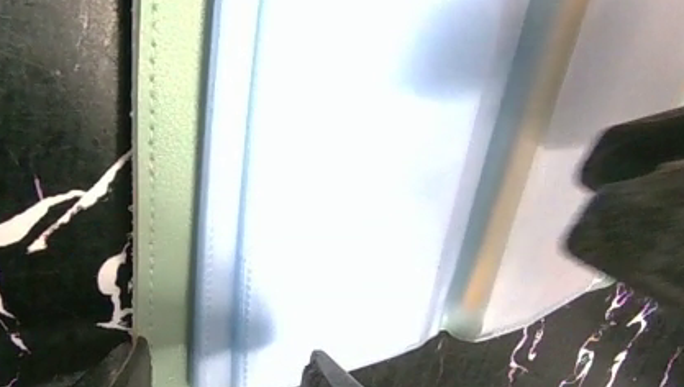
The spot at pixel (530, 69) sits 17.0 centimeters from the camera.
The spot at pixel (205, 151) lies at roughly 13.3 centimeters from the camera.
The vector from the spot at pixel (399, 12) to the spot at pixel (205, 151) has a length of 4.6 centimeters.
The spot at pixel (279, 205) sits 14.8 centimeters from the camera.
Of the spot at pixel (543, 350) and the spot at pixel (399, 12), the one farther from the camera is the spot at pixel (543, 350).
